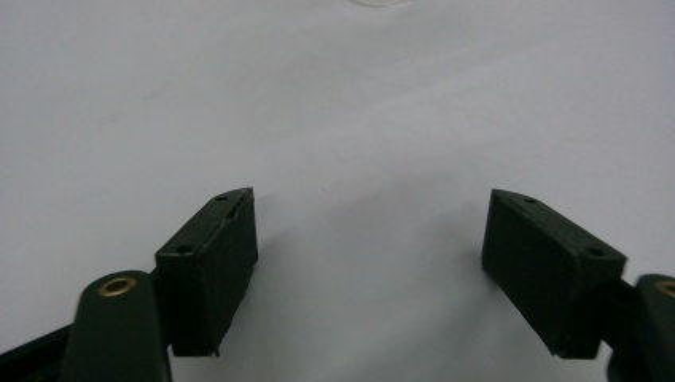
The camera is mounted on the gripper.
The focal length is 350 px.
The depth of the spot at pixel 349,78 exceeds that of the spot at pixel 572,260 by 8.4 centimeters.
